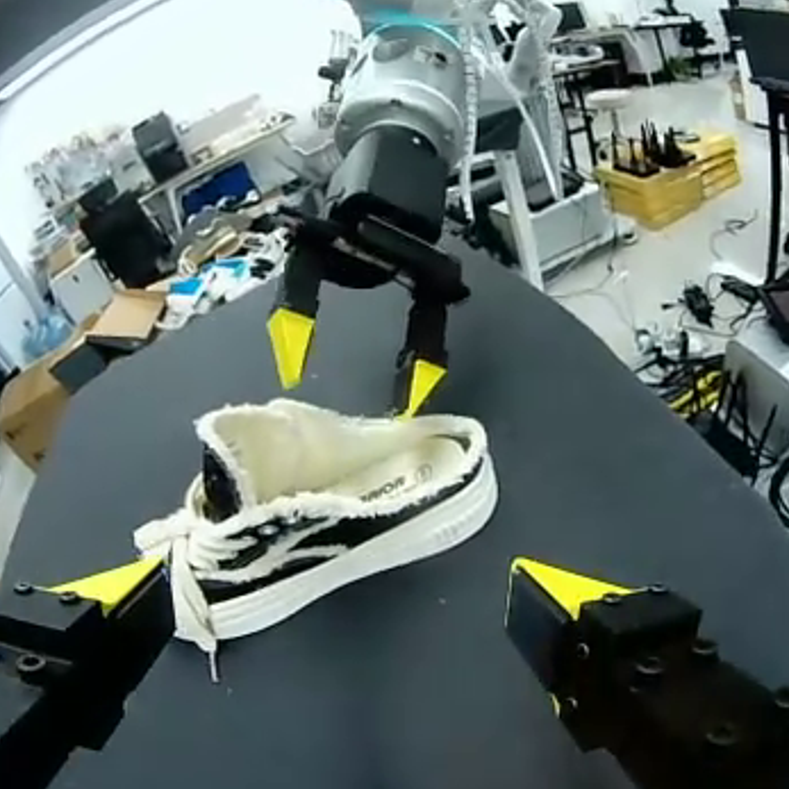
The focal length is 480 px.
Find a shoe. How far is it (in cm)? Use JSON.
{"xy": [328, 512], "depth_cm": 23.7}
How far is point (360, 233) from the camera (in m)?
0.269
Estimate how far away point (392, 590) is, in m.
0.280
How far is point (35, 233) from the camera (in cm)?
401.4
